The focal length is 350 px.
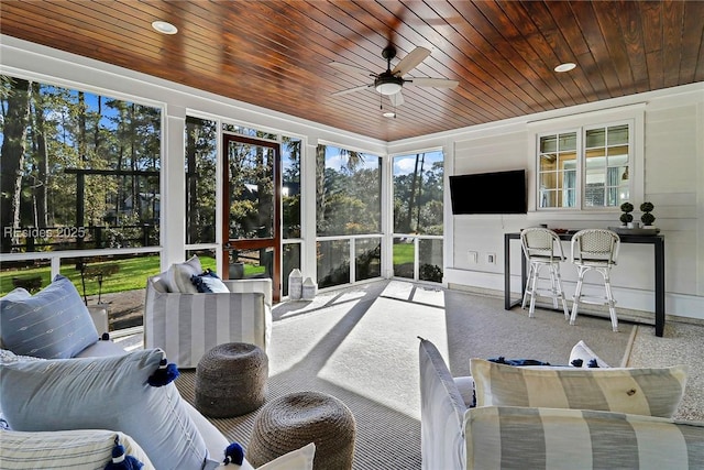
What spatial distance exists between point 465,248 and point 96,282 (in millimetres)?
5149

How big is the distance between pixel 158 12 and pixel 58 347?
2.38 metres

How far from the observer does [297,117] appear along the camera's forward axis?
5.22m

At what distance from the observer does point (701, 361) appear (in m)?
3.03

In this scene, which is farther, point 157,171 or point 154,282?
point 157,171

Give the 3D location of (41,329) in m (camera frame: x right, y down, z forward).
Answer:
(-1.48, 0.45, 1.66)

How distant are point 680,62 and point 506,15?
2255 millimetres

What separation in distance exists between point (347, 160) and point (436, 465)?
5.55 meters

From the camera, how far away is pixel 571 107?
483 centimetres

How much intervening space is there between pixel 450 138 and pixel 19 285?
19.5ft

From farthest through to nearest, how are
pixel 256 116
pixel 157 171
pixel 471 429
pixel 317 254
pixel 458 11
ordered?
1. pixel 317 254
2. pixel 256 116
3. pixel 157 171
4. pixel 458 11
5. pixel 471 429

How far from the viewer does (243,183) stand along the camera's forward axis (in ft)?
15.5

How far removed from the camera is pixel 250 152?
4801mm

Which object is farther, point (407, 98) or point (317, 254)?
point (317, 254)

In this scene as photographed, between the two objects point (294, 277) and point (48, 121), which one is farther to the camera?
point (294, 277)

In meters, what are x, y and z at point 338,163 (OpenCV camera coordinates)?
(-0.24, -1.26, 6.15)

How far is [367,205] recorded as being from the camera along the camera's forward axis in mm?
6750

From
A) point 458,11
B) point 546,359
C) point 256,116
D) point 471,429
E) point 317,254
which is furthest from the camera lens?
point 317,254

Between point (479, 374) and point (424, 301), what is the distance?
14.4 ft

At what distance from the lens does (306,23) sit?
2730mm

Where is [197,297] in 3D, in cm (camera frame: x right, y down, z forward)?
(-123, 50, 278)

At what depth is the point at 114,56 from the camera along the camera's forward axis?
333 centimetres

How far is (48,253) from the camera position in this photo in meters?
3.23
